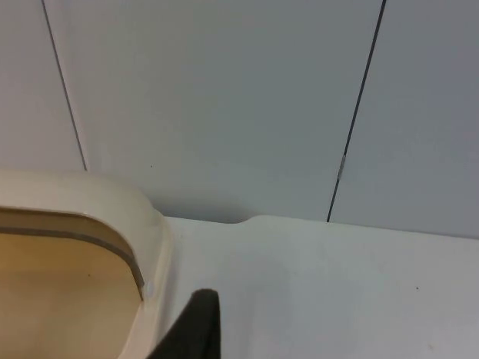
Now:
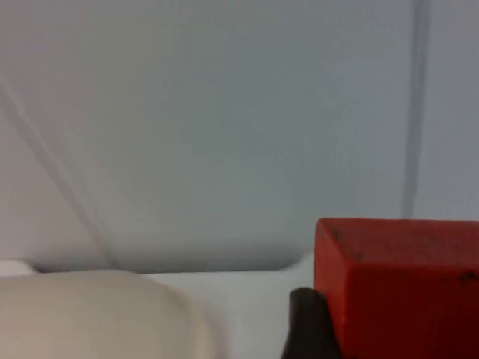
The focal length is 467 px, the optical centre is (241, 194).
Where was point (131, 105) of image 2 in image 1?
[130, 65]
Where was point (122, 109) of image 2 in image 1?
[123, 67]
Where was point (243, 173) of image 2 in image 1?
[206, 135]
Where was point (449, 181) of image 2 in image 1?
[354, 163]
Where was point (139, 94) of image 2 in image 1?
[138, 58]
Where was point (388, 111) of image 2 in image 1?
[317, 102]
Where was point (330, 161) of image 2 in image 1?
[273, 134]
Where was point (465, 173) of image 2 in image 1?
[366, 158]
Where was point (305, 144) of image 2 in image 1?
[256, 118]
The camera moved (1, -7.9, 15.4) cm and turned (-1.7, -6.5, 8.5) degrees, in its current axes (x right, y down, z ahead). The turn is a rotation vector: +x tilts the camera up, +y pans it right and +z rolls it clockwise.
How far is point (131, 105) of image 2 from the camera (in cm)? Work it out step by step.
In image 1: (130, 65)
Lens distortion: small
Corrected for the turn = (130, 65) rotated by (1.7, 6.5, -8.5) degrees = (165, 67)
Shift in y = 67 - 105 = -38 px
Pixels from centre = 67 - 194 = -127 px
Depth = (focal length * move down - pixels from centre * move ahead) / shift = (467 * (-7.9) - (-127) * 15.4) / (-38) = (-3689.3 - (-1955.8)) / (-38) = -1733.5 / (-38) = 45.6 cm
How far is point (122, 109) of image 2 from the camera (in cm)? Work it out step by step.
In image 1: (123, 67)
Lens distortion: small
Corrected for the turn = (123, 67) rotated by (1.7, 6.5, -8.5) degrees = (159, 70)
Shift in y = 70 - 109 = -39 px
Pixels from centre = 70 - 194 = -124 px
Depth = (focal length * move down - pixels from centre * move ahead) / shift = (467 * (-7.9) - (-124) * 15.4) / (-39) = (-3689.3 - (-1909.6)) / (-39) = -1779.7 / (-39) = 45.6 cm
